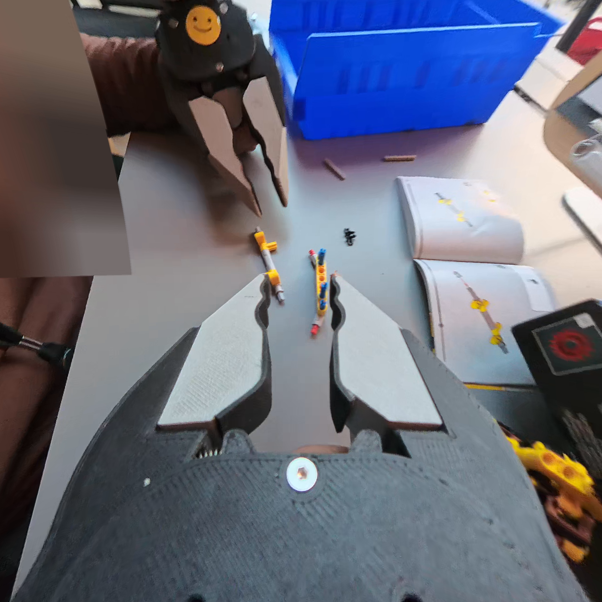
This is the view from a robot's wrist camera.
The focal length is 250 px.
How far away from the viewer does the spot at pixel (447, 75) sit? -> 29.0 cm from the camera.
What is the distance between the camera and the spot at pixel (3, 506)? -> Estimated at 19.1 cm.
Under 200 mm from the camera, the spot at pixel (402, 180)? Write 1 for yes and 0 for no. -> 0
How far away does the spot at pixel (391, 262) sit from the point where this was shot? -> Around 24.1 cm.
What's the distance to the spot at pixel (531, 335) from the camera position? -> Somewhere near 15.5 cm.
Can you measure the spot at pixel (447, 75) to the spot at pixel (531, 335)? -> Close to 31.2 cm.
